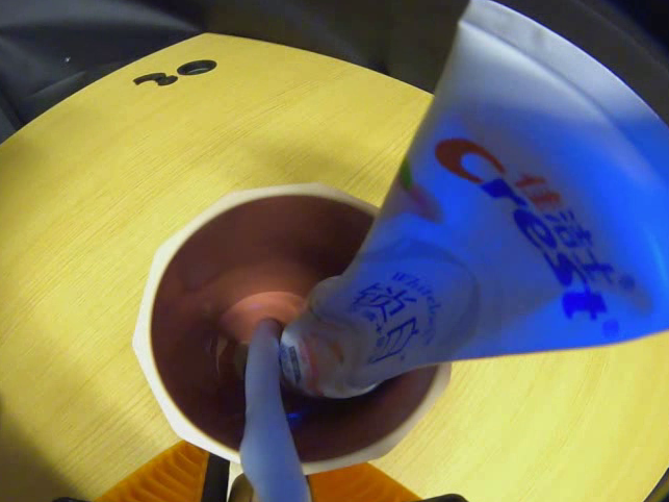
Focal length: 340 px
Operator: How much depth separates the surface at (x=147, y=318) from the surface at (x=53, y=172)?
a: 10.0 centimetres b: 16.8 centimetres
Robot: b
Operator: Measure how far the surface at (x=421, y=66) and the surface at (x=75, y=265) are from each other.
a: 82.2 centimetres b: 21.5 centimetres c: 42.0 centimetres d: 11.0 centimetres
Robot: c
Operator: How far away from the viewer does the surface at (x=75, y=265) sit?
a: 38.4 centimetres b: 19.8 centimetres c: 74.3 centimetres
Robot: b
